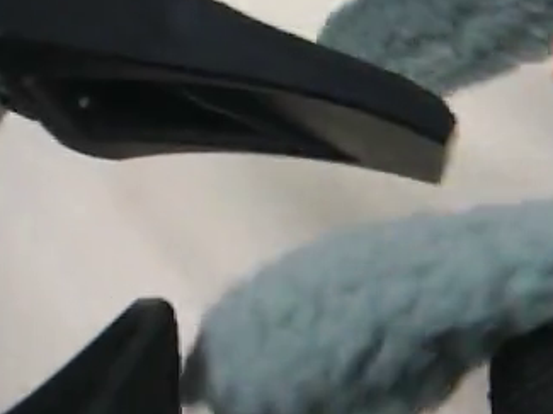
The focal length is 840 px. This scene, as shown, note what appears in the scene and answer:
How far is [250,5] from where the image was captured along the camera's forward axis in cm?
41.5

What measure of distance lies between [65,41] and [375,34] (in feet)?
0.19

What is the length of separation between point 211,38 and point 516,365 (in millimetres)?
64

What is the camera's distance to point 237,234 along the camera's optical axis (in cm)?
36.4

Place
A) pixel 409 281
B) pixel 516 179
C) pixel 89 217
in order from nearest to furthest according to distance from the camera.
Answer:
1. pixel 409 281
2. pixel 516 179
3. pixel 89 217

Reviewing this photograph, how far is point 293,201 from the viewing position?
0.35m

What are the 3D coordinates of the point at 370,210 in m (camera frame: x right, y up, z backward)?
(0.036, -0.001, -0.322)

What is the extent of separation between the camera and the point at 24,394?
420 mm

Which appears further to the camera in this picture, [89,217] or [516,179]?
[89,217]

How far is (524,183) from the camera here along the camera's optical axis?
28.4 centimetres

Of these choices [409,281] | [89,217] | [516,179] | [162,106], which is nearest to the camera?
[409,281]

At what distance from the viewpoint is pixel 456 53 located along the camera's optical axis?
146 mm

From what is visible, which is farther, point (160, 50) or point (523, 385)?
point (160, 50)

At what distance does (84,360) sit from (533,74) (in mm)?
239

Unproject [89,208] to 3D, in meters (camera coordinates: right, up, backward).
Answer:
(-0.097, -0.001, -0.440)

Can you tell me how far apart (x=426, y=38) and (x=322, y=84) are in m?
0.03

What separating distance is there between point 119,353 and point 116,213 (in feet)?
1.09

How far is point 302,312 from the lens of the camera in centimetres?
10.1

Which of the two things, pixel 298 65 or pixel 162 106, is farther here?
pixel 162 106

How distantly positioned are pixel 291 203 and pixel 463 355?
248mm

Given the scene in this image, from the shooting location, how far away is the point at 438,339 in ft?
0.33

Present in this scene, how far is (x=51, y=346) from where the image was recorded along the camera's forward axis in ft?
1.38

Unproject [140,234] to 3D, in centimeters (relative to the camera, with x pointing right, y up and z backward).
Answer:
(-6.5, -1.3, -40.6)
